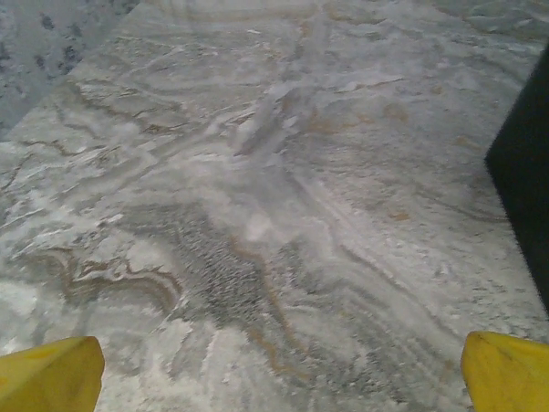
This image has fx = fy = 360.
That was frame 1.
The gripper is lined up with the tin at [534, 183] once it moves 10.2 centimeters to the right and 2.4 centimeters up.
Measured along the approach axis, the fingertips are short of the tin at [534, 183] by 6.6 centimeters.
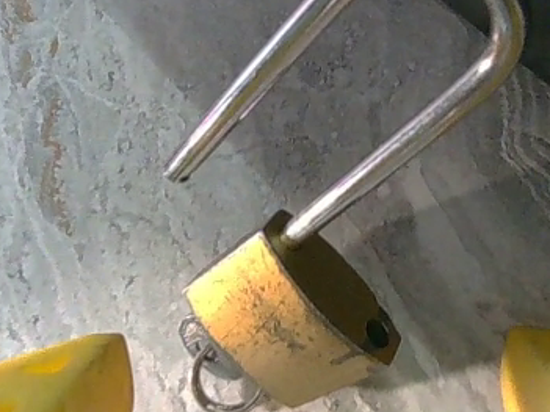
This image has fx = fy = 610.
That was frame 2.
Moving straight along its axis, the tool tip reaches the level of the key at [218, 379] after 2.0 centimeters.
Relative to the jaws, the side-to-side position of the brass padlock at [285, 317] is 0.5 centimeters to the left.
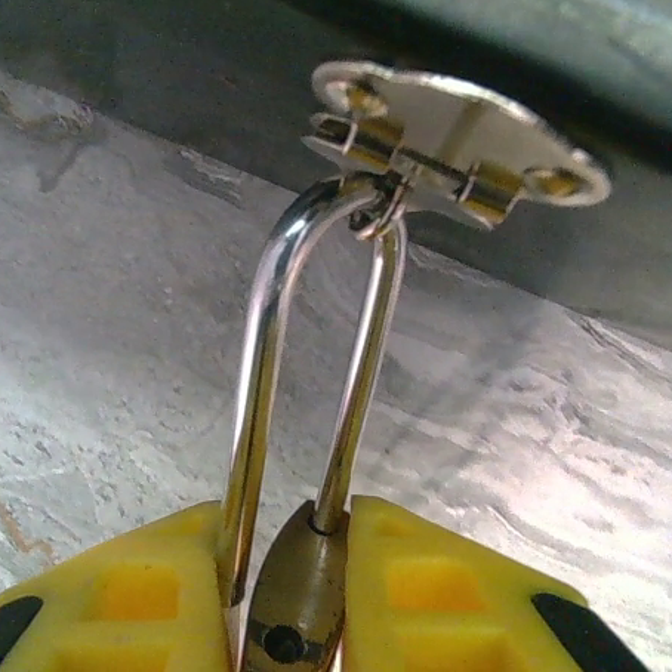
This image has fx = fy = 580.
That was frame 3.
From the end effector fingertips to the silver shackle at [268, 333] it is 4.4 centimeters.
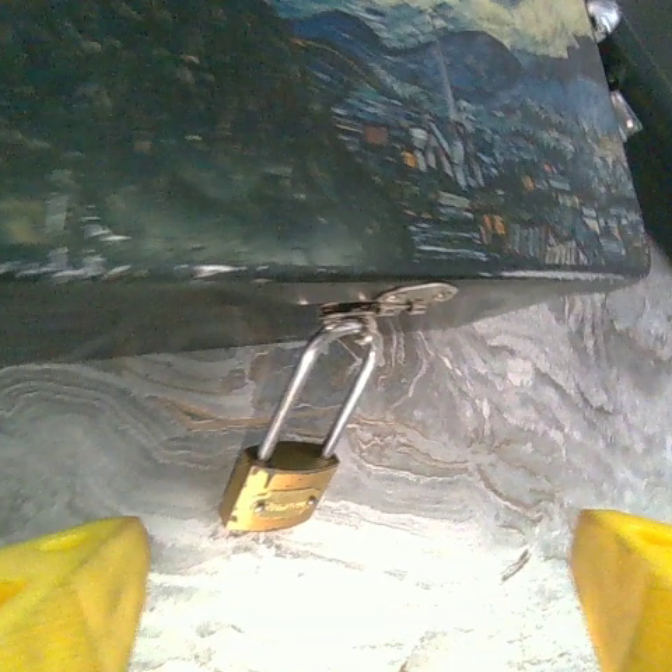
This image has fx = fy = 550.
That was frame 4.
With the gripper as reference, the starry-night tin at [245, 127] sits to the left.
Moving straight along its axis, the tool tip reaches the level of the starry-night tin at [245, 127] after 3.2 centimeters.
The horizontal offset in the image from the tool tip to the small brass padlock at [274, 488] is 2.3 centimeters to the left.
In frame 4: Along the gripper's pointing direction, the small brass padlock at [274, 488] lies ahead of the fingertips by 5.3 centimeters.
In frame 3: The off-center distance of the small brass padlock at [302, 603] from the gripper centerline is 0.3 centimeters to the right.
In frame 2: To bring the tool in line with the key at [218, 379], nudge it left.
